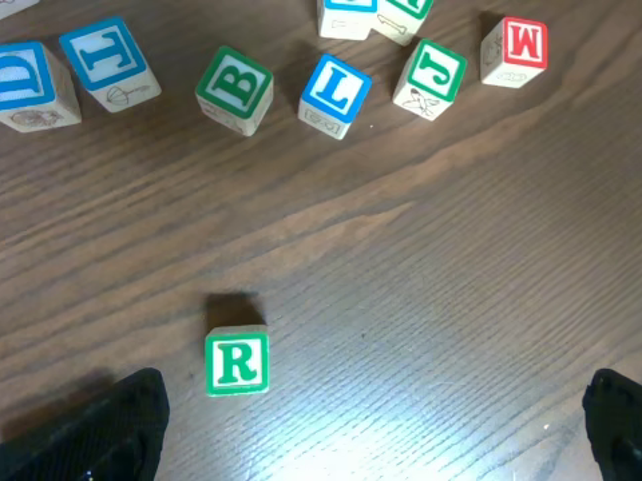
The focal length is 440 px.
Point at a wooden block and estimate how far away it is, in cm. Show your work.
Pixel: (111, 68)
Edges: (81, 81), (139, 50)
Size in the image = √((139 - 81)² + (81 - 50)²) = 66 px
True size ≈ 3.1 cm
Depth = focal length · true size / size in the image = 440 · 3.1 / 66 = 20.7 cm
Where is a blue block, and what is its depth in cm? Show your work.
Pixel: (340, 84)
Edges: (313, 76), (363, 102)
Size in the image = √((363 - 313)² + (102 - 76)²) = 56 px
True size ≈ 3.0 cm
Depth = focal length · true size / size in the image = 440 · 3.0 / 56 = 23.6 cm
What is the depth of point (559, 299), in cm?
29.3
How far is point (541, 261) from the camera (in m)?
0.291
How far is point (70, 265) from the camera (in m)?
0.227
